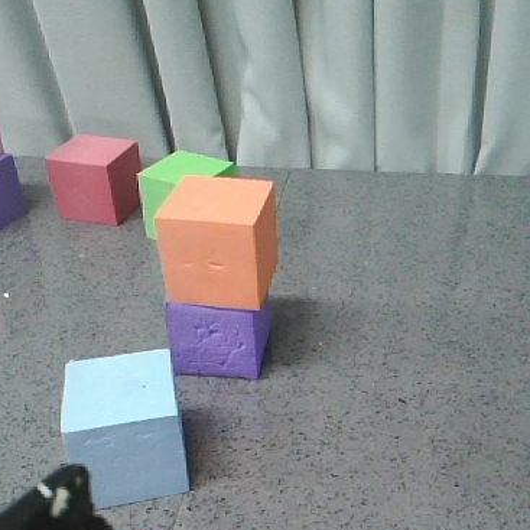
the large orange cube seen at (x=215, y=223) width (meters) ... 0.08
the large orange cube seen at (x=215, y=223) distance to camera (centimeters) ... 42
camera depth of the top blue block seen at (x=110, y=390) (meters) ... 0.39
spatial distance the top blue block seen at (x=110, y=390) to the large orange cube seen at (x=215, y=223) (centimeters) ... 11
